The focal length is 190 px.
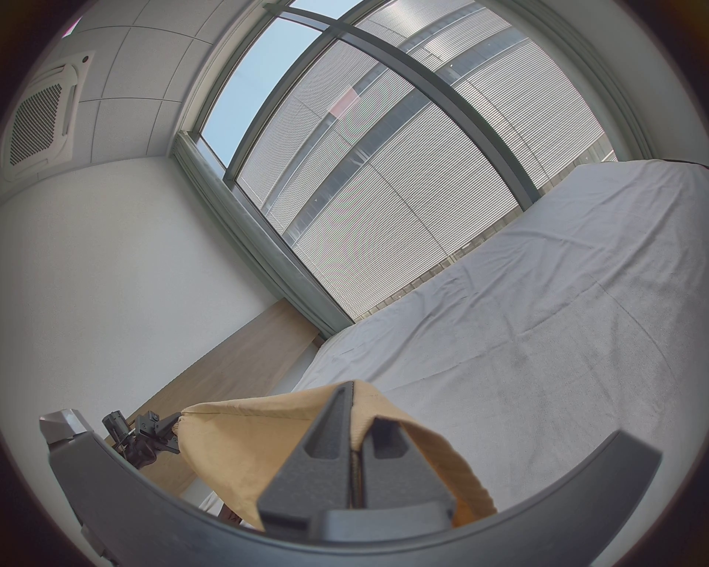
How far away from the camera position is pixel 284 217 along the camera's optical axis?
1371mm

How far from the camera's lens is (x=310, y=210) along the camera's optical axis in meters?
1.268

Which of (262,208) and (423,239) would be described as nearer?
(423,239)

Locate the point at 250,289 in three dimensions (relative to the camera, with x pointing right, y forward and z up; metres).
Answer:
(-0.789, 1.349, -0.045)

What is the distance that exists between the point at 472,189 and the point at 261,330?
1528mm

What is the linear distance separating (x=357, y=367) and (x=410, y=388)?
0.329 metres

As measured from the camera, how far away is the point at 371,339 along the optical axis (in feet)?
2.882

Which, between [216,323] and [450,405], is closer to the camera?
[450,405]

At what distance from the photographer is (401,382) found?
471 millimetres

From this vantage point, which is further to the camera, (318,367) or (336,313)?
(336,313)

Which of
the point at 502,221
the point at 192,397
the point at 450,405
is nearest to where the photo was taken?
the point at 450,405

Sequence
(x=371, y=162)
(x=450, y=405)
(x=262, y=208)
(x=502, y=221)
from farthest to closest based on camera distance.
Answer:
(x=262, y=208)
(x=371, y=162)
(x=502, y=221)
(x=450, y=405)

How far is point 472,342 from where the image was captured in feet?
1.316

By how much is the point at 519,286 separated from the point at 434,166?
823 mm

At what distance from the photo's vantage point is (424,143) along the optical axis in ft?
2.873

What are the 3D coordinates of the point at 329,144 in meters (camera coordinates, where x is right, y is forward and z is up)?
(-0.158, 1.054, 0.892)

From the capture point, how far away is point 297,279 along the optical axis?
1307mm

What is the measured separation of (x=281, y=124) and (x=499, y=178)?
1.485m

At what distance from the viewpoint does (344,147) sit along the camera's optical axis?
1029mm

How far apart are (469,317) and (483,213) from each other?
75.6 centimetres

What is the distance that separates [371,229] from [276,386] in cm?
112.2

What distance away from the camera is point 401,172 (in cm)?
97.9

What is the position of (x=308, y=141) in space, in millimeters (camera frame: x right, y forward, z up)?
(-309, 1087, 962)
